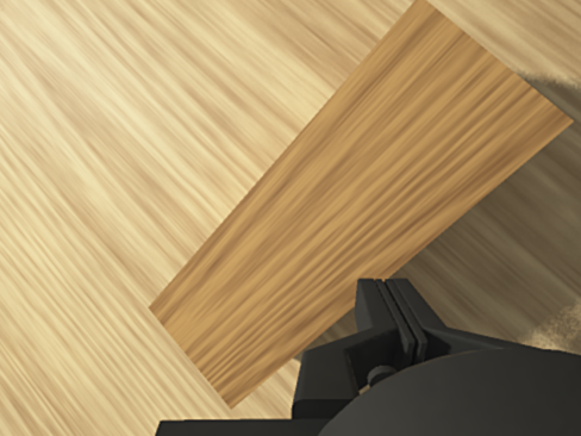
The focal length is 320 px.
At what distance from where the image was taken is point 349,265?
11.1cm

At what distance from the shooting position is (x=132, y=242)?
0.20 metres

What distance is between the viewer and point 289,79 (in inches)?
6.34

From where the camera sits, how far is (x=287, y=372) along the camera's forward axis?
181mm

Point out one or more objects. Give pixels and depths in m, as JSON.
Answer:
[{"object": "block", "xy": [354, 198], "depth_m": 0.108}]

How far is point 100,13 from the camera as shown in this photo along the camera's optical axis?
191 millimetres

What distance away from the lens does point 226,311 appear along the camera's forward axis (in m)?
0.13

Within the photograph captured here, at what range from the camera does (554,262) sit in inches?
5.37

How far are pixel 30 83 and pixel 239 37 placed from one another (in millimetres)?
158

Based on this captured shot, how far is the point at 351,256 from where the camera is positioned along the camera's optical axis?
11.1cm

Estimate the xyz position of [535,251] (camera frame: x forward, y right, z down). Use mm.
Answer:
(138, 103, 14)

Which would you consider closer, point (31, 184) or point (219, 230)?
point (219, 230)

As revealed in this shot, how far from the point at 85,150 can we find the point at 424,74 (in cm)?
20.6

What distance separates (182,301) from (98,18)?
181 millimetres

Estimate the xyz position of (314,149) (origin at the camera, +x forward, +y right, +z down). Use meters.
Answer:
(0.110, 0.008, -0.023)

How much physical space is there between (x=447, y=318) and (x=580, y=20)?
131 millimetres

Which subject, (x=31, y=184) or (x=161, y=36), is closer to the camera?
(x=161, y=36)

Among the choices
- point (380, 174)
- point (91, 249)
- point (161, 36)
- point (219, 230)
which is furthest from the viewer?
point (91, 249)
